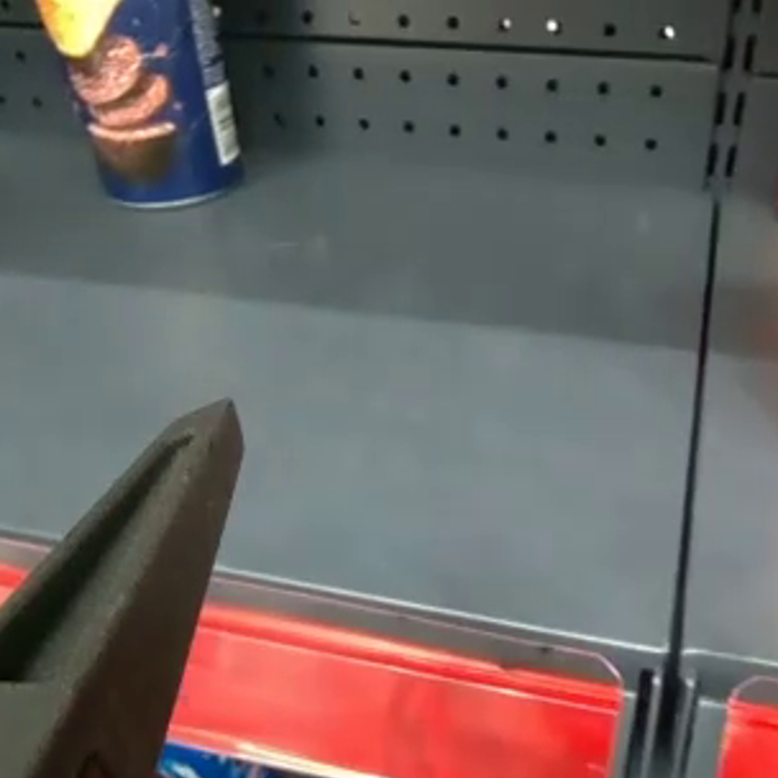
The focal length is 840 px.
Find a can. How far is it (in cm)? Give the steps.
Position in the image: (139, 49)
Endpoints: (76, 109), (226, 76)
Apparent size = sqrt((226 - 76)^2 + (109 - 76)^2) = 154 px
Actual size: about 6.7 cm
Depth = focal length * actual size / apparent size = 840 * 6.7 / 154 = 36.5 cm
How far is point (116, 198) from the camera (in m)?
0.40
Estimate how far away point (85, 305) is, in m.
0.32
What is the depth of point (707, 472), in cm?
24.6
